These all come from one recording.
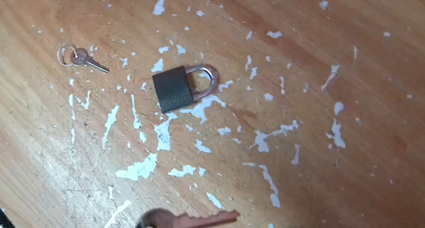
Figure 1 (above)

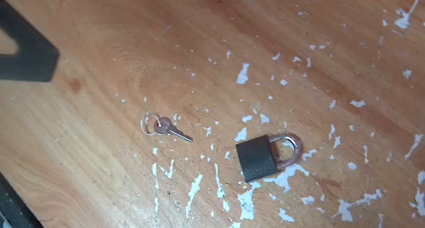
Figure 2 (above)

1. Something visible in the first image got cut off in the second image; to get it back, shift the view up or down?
Down.
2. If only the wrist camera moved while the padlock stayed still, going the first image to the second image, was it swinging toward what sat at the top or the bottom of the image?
The top.
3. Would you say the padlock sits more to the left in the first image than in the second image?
Yes.
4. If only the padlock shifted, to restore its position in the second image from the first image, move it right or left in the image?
Right.
